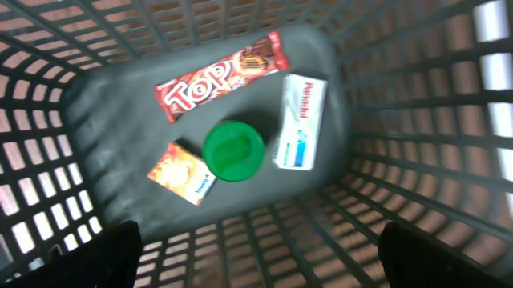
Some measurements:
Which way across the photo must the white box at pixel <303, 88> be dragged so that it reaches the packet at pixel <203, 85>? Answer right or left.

Left.

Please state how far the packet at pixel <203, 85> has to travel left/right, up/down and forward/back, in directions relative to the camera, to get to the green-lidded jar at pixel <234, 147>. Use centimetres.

4.4 cm right, 7.9 cm down and 5.1 cm back.

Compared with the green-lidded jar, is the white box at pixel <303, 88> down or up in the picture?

Up.

